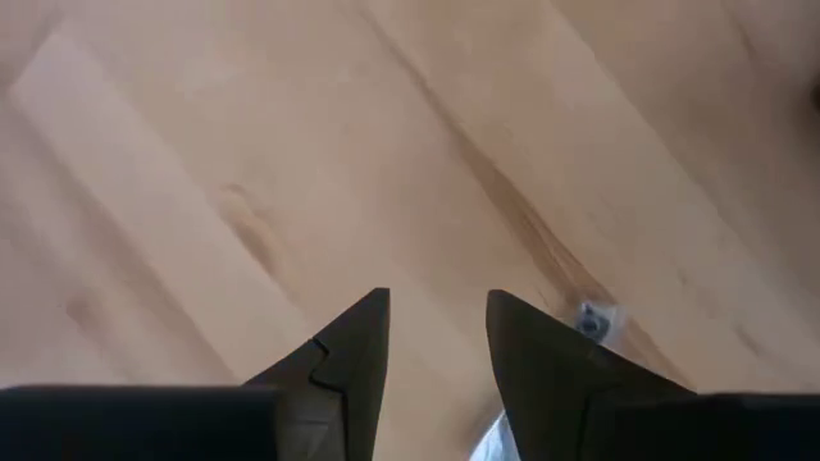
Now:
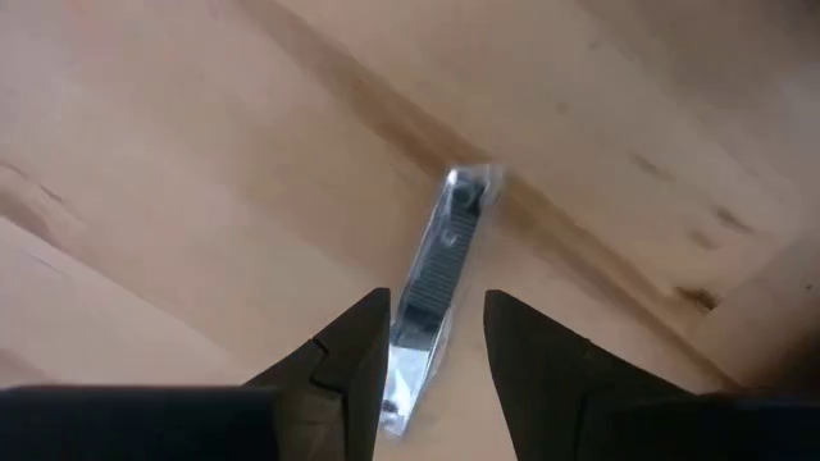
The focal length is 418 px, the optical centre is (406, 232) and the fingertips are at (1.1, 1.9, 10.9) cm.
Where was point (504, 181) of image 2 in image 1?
[623, 322]
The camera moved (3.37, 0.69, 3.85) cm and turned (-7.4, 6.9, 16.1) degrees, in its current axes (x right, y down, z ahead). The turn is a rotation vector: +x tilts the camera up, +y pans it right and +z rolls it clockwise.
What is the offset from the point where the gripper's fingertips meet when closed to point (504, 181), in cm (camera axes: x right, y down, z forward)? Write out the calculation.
Match in image 1: (623, 322)
Lens distortion: small
With the camera's turn undone = (623, 322) rotated by (7.4, -6.9, -16.1) degrees = (569, 212)
Parallax in x = 569 − 504 = 65 px
Pixels from centre = 569 − 406 = 163 px
Depth = (focal length × move right − pixels from centre × move ahead) / parallax = (418 × 3.37 − 163 × 3.85) / 65 = (1408.66 − 627.55) / 65 = 781.11 / 65 = 12.0 cm
Right of the camera = (x − centre x) × depth / focal length = (504 − 406) × 12.0 / 418 = 2.8 cm
Down from the camera = (y − centre y) × depth / focal length = (181 − 232) × 12.0 / 418 = -1.5 cm
Offset = (right, down, depth) − fingertips = (2.8, -1.5, 12.0) − (1.1, 1.9, 10.9) = (1.7, -3.4, 1.1) cm
Between the fingers? no
